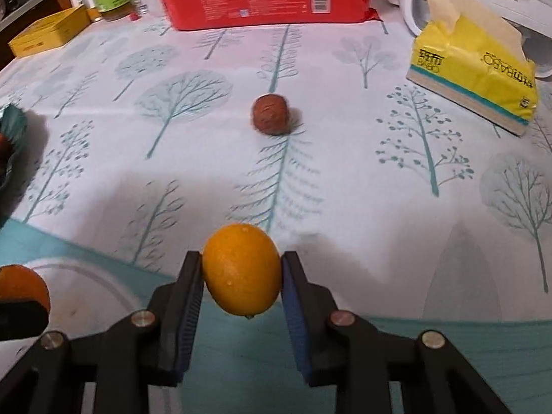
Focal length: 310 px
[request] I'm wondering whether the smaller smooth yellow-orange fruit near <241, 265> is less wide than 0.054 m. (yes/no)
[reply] yes
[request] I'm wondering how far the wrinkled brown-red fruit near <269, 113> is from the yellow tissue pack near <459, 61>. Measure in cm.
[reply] 18.3
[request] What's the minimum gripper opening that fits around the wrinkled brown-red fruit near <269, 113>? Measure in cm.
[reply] 2.8
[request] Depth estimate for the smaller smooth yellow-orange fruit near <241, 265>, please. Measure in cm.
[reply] 10.3
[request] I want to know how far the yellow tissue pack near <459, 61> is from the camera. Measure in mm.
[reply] 209
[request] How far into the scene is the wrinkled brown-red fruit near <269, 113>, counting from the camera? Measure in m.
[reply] 0.220
